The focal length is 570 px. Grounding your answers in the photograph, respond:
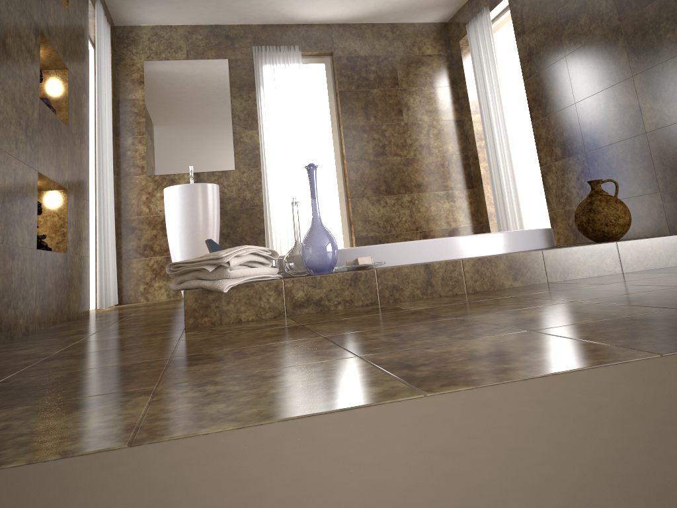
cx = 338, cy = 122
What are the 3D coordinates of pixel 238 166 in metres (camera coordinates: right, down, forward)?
(-0.91, 0.40, 5.24)

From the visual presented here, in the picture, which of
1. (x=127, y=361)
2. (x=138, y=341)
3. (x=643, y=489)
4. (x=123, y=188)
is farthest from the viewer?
(x=123, y=188)

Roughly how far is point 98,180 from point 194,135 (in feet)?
4.42

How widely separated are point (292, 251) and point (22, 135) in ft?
4.25

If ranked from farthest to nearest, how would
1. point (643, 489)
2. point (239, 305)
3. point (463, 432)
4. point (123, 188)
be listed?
point (123, 188), point (239, 305), point (463, 432), point (643, 489)

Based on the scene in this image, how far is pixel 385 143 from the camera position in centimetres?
560

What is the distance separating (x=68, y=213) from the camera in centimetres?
320

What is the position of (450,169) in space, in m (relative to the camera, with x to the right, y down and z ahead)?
(1.11, 0.47, 5.67)

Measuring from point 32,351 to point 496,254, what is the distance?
166cm

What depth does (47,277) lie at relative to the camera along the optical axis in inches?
107

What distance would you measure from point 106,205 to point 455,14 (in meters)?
3.80

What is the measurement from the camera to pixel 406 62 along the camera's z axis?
5.87 m

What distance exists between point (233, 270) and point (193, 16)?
12.6 ft

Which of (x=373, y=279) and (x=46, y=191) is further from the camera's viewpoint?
(x=46, y=191)

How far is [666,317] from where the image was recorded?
1.05m

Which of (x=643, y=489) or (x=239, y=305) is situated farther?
(x=239, y=305)

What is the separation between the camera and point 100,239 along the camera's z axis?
151 inches

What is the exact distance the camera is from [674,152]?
3230mm

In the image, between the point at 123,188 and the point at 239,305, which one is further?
the point at 123,188

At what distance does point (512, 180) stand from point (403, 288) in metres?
3.05

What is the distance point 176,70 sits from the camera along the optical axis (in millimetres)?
5334

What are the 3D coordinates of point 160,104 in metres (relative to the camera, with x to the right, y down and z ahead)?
(-1.62, -0.16, 5.22)

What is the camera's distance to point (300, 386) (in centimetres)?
80
